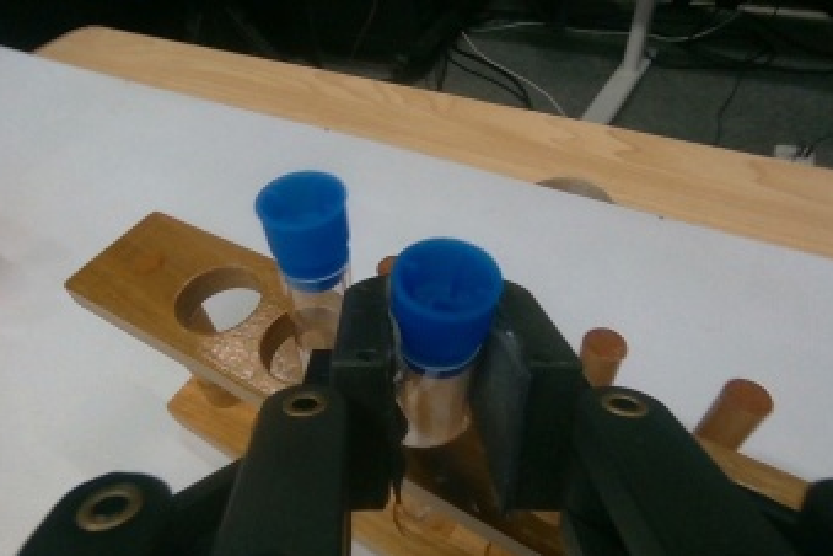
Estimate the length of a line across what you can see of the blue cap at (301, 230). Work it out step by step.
Physical size ≈ 1.4 cm
Endpoints: (265, 233), (346, 227)
Size in the image = √((346 - 265)² + (233 - 227)²) = 81 px
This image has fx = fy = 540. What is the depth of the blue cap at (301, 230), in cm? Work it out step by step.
Depth = focal length × physical size / size in the image = 540 × 1.4 / 81 = 9.3 cm
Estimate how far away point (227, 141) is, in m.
0.35
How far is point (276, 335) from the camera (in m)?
0.13
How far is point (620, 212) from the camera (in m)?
0.26
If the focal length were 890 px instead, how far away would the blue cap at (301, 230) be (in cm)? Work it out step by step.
Depth = focal length × physical size / size in the image = 890 × 1.4 / 81 = 15.4 cm
